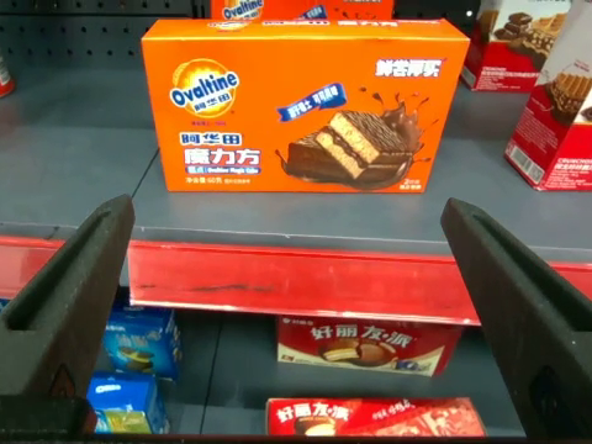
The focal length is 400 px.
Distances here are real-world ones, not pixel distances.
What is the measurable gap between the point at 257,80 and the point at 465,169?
175 mm

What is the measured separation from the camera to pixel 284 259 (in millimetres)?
243

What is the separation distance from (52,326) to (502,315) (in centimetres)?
9.7

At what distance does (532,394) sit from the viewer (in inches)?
3.44

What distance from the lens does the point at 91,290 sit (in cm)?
8.8

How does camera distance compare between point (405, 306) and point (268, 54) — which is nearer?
point (268, 54)

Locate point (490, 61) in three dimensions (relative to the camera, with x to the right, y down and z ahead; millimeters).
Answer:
(192, -160, 416)

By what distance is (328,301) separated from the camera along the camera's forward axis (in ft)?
0.830

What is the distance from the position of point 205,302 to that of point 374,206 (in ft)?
0.414

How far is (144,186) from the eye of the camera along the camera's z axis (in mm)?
282

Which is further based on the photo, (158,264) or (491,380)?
(491,380)

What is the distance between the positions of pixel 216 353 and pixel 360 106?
1.688 feet

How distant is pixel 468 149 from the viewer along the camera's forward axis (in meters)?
0.336

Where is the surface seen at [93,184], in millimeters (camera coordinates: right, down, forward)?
(-149, -28, 284)

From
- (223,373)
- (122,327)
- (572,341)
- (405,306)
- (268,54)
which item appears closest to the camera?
(572,341)

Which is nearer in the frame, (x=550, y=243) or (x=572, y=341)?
(x=572, y=341)

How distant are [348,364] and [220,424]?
21.3cm

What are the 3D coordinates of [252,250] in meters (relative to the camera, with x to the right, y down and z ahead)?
(-0.027, 0.017, 0.241)

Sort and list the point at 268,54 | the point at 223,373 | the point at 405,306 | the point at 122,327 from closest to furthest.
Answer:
the point at 268,54 < the point at 405,306 < the point at 122,327 < the point at 223,373

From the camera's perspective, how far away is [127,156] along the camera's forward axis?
0.319m

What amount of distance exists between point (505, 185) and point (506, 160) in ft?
0.127

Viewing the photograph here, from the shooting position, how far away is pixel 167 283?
24.9 cm

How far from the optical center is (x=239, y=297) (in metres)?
0.253
